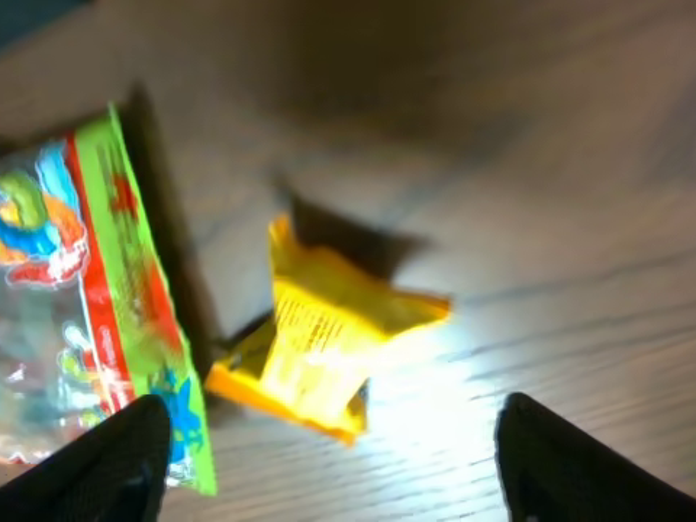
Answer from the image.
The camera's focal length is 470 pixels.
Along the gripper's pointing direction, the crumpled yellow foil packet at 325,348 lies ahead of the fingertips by 5 centimeters.
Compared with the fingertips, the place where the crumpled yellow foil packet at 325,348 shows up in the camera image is higher.
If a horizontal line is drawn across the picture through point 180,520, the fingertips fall above it.
